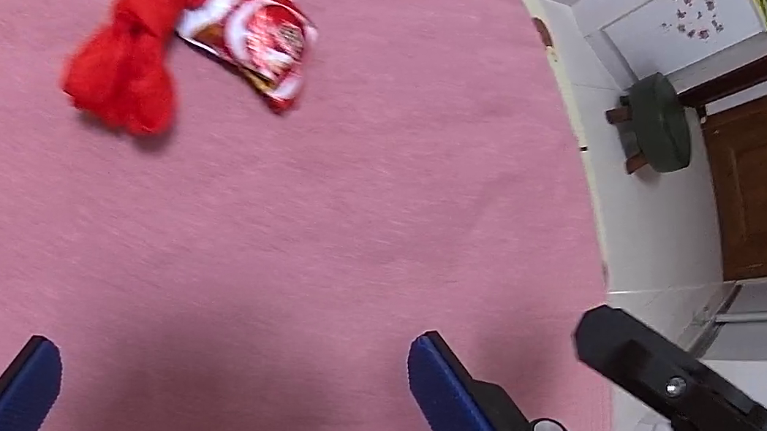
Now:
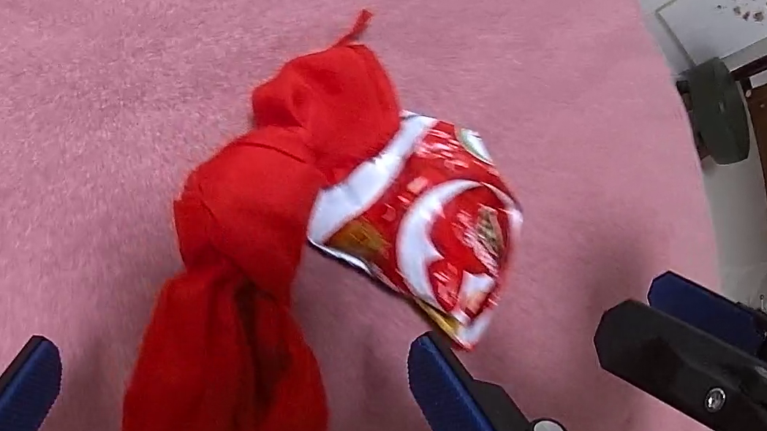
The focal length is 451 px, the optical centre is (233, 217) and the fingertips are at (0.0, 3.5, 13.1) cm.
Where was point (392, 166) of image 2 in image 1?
[230, 0]
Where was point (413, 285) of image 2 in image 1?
[236, 53]
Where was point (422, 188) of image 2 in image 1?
[244, 4]
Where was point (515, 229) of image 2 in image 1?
[311, 39]
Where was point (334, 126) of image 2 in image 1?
out of view
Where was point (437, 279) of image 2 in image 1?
[250, 48]
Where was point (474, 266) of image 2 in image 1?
[274, 45]
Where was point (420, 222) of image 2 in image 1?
[241, 19]
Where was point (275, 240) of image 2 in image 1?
[158, 9]
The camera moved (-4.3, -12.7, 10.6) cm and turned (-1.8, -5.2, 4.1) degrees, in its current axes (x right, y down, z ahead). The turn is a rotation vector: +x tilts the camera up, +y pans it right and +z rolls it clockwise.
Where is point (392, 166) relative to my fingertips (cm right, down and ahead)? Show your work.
Match in image 1: (230, 0)
Lens distortion: too large to triangulate
Estimated depth ≈ 14.3 cm
Right of the camera ≈ 5.3 cm
Down from the camera ≈ -1.7 cm
Offset = (right, down, depth) - fingertips = (5.3, -1.7, 14.3) - (0.0, 3.5, 13.1) = (5.3, -5.2, 1.2) cm
If I closed now, would that point be between the fingertips? no
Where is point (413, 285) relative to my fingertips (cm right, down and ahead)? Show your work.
Match in image 1: (236, 53)
Lens distortion: too large to triangulate
Estimated depth ≈ 14.3 cm
Right of the camera ≈ 6.1 cm
Down from the camera ≈ 2.3 cm
Offset = (right, down, depth) - fingertips = (6.1, 2.3, 14.3) - (0.0, 3.5, 13.1) = (6.1, -1.2, 1.2) cm
If I closed now, would that point be between the fingertips? no
